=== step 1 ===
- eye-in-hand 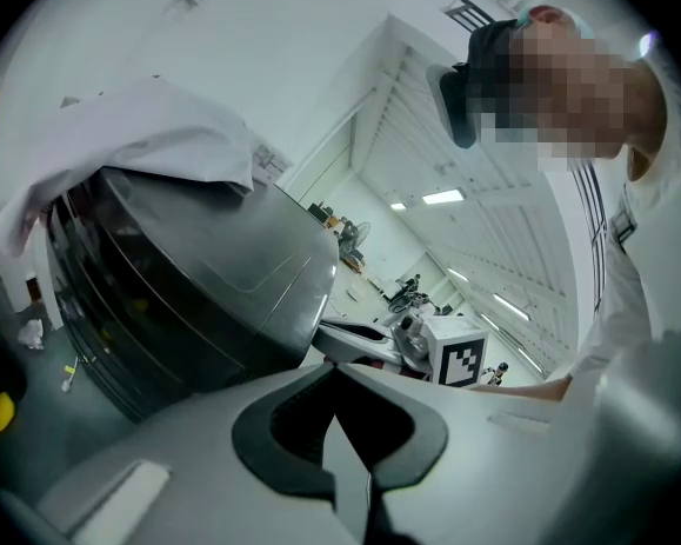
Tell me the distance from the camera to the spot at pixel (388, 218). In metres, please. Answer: 5.23m
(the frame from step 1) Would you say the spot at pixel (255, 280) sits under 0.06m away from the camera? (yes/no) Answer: no
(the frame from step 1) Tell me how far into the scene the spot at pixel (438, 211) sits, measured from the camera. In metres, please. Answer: 3.82m
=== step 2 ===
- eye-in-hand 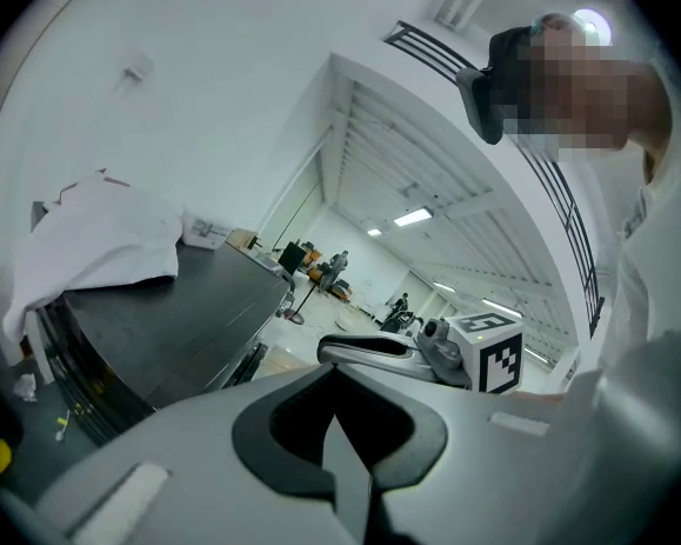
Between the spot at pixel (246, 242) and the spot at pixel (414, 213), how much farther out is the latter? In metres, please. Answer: 0.70m
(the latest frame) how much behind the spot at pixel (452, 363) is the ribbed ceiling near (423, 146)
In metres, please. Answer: 1.56m
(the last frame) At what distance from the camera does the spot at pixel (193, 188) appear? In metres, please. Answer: 0.83m
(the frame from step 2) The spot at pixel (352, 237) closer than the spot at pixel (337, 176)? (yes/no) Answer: no
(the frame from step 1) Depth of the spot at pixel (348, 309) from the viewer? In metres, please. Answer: 3.44m
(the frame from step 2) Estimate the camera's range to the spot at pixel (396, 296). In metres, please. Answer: 5.24m
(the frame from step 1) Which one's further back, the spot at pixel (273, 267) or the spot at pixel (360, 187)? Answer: the spot at pixel (360, 187)
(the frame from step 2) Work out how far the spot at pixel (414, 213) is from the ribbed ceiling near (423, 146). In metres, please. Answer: 1.10m
